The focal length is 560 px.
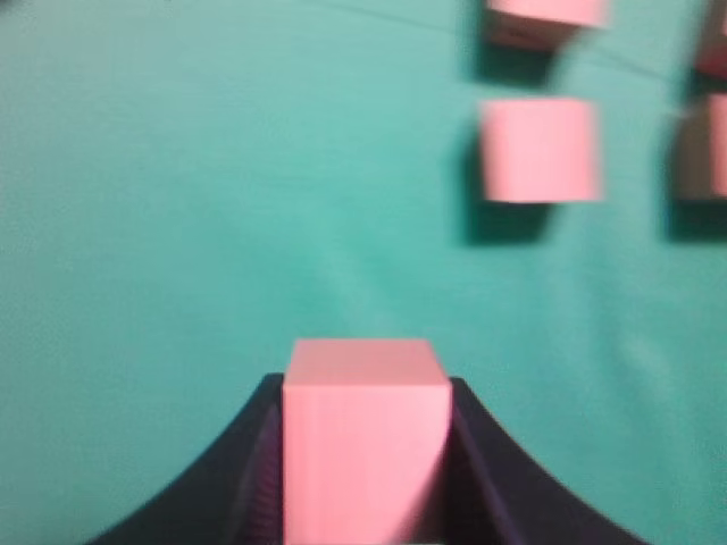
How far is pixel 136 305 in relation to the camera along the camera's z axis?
21.4 cm

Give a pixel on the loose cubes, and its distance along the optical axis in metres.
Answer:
[540,149], 0.186 metres

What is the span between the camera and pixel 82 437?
219 millimetres

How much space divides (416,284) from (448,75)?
0.260ft

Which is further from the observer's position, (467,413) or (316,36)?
(316,36)

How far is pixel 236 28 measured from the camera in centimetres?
20.8

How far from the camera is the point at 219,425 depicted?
21.8cm

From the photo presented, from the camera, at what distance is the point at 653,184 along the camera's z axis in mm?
207

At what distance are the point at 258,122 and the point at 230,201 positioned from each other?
0.105ft

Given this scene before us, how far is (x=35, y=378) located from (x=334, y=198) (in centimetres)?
13.5

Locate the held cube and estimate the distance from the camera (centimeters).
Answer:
[361, 436], 9.9 centimeters

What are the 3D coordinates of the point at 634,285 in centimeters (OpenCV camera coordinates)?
(10.1, 1.3, 21.1)

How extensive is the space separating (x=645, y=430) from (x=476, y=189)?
0.369ft

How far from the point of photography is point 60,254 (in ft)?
0.700

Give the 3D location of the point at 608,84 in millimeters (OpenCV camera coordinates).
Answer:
(89, -61, 205)

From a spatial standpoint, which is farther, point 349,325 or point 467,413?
point 349,325

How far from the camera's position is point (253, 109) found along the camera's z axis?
21.1 centimetres

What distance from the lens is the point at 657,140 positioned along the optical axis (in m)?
0.206
